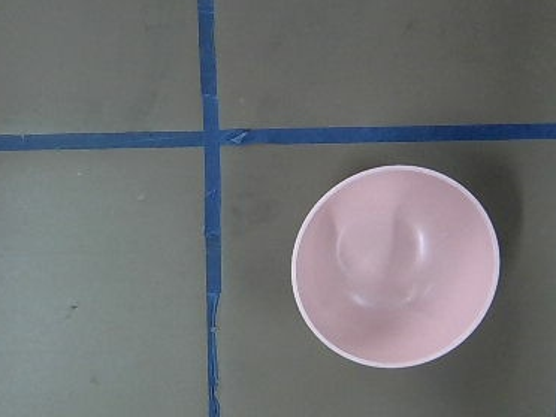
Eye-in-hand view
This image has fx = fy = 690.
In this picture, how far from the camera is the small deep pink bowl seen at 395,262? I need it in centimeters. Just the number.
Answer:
44.9
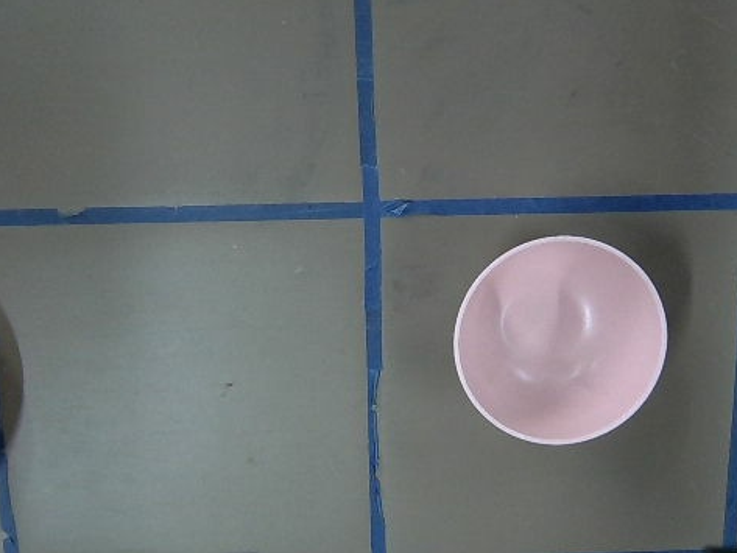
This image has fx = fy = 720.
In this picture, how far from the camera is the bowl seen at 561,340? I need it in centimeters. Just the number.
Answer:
44.3
